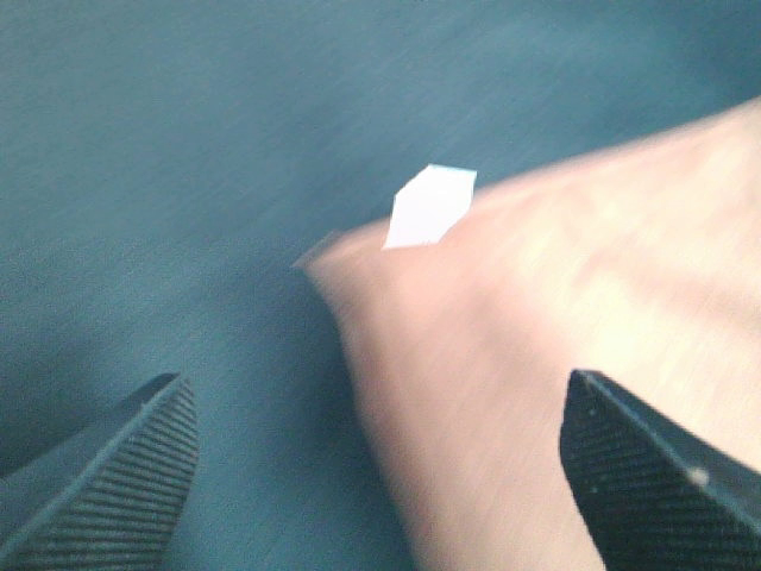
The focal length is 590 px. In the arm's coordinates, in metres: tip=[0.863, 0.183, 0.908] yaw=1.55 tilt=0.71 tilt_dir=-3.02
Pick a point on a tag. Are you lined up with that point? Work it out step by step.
Tag: pixel (429, 205)
Spot straight below the gripper: (410, 444)
Offset right in the picture ≈ 0.011 m
Offset up in the picture ≈ 0.127 m
Picture right, in the arm's axes = (cos(yaw), sin(yaw)) = (cos(1.55), sin(1.55)) = (0.021, 1.000)
Picture up, in the arm's axes = (-sin(yaw), cos(yaw)) = (-1.000, 0.021)
Move = offset right · picture right + offset up · picture up = 0.011 · (0.021, 1.000) + 0.127 · (-1.000, 0.021) = (-0.127, 0.014) m
New position = tip + move = (0.863, 0.183) + (-0.127, 0.014) = (0.736, 0.197) m
Distance to move = √((-0.127)² + 0.014²) = 0.128 m
Lined up (within 0.02 m)? 0.128 ≥ 0.02, so no
